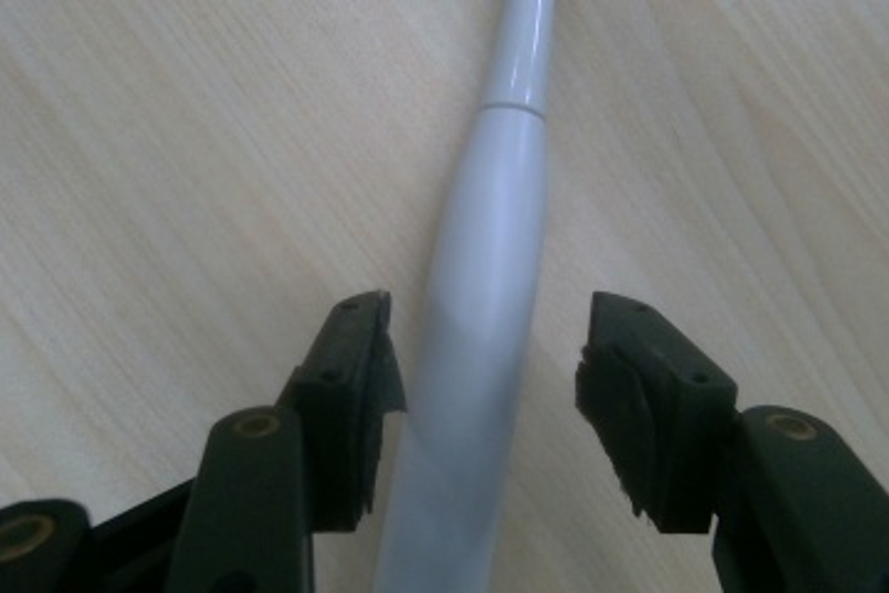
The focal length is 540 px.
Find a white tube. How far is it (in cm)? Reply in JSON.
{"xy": [453, 458], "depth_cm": 11.6}
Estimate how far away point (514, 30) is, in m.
0.130
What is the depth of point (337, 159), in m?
0.132
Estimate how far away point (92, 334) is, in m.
0.128
